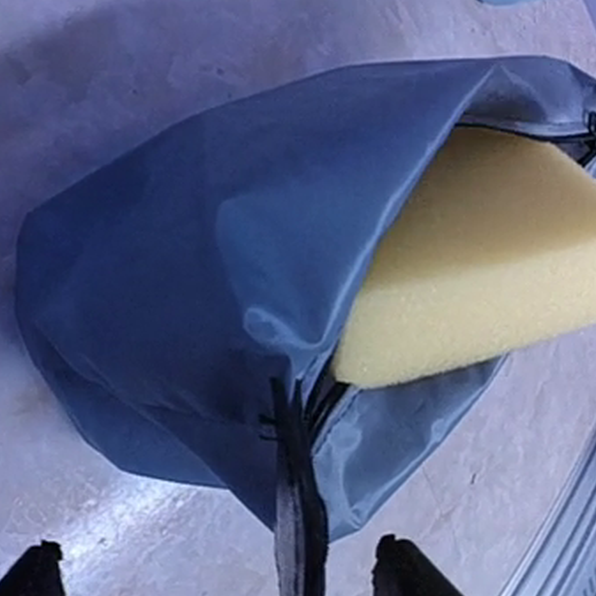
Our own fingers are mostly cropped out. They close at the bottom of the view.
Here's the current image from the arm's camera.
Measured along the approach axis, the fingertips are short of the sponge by five centimetres.
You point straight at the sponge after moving six centimetres to the right and four centimetres up.
